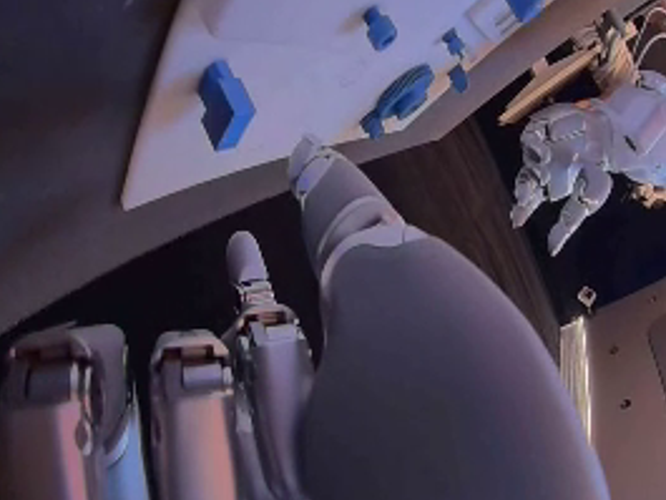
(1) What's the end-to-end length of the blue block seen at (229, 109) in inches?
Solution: roughly 1.1 inches
